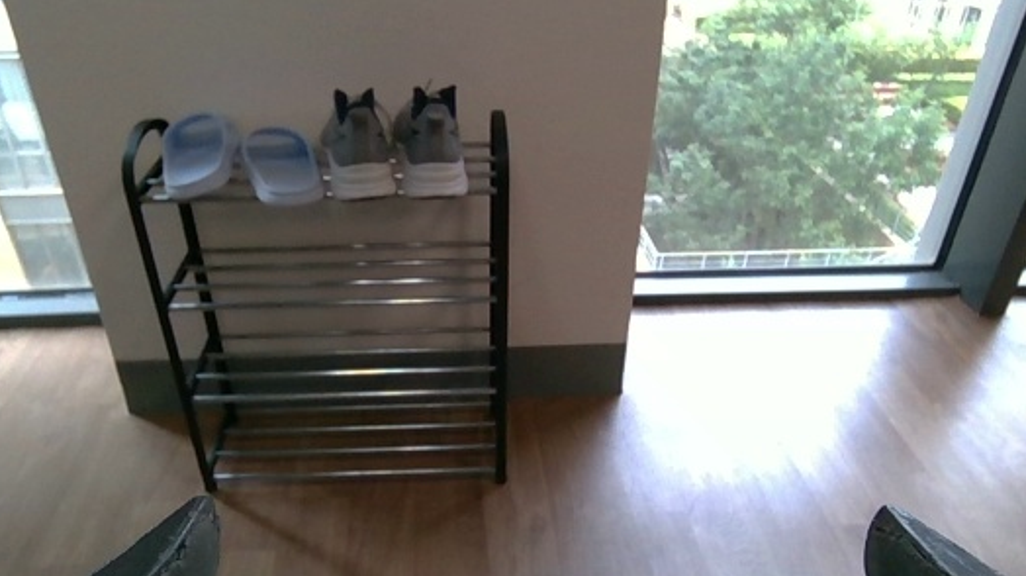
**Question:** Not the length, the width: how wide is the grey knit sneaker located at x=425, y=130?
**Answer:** 80 mm

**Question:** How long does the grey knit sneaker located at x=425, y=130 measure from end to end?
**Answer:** 149 mm

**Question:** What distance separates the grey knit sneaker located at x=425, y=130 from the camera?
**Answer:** 1009 mm

